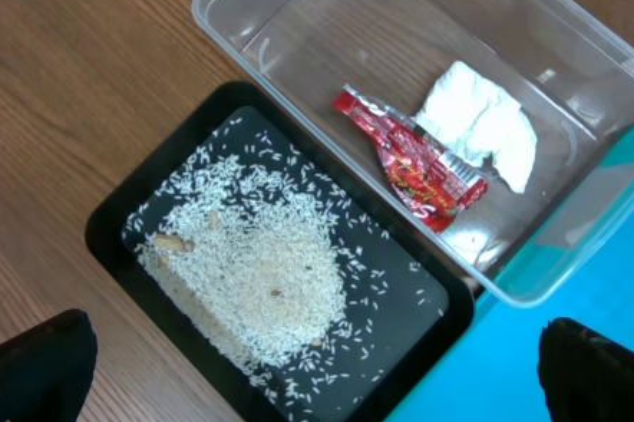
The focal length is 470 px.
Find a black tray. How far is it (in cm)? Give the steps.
Location: (399, 327)
Edges: (156, 149), (401, 398)
Size in pixels = sqrt((401 - 156)**2 + (398 - 149)**2) = 349 px
Real size ~ 28.5 cm
Distance from the camera = focal length * real size / size in pixels = 470 * 28.5 / 349 = 38.4 cm
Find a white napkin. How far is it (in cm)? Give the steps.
Location: (469, 115)
Edges: (432, 90), (533, 156)
Size in pixels = sqrt((533 - 432)**2 + (156 - 90)**2) = 121 px
Real size ~ 9.7 cm
Distance from the camera = focal length * real size / size in pixels = 470 * 9.7 / 121 = 37.7 cm
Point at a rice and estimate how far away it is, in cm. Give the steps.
Location: (253, 284)
Edges: (171, 177), (326, 332)
Size in pixels = sqrt((326 - 171)**2 + (332 - 177)**2) = 219 px
Real size ~ 19.0 cm
Distance from the camera = focal length * real size / size in pixels = 470 * 19.0 / 219 = 40.8 cm
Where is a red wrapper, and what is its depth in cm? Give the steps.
Location: (438, 184)
Edges: (336, 101), (465, 208)
Size in pixels = sqrt((465 - 336)**2 + (208 - 101)**2) = 168 px
Real size ~ 13.2 cm
Distance from the camera = focal length * real size / size in pixels = 470 * 13.2 / 168 = 36.9 cm
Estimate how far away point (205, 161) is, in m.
0.41
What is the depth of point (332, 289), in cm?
39.2
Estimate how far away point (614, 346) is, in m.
0.08
